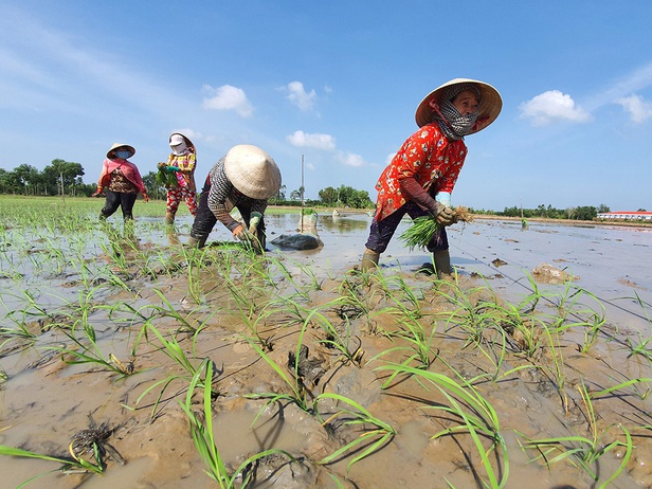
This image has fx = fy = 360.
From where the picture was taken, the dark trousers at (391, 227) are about 1.83 m away.
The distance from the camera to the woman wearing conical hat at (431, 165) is 1.78 m.
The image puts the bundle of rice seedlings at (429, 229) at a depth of 1.77 m.
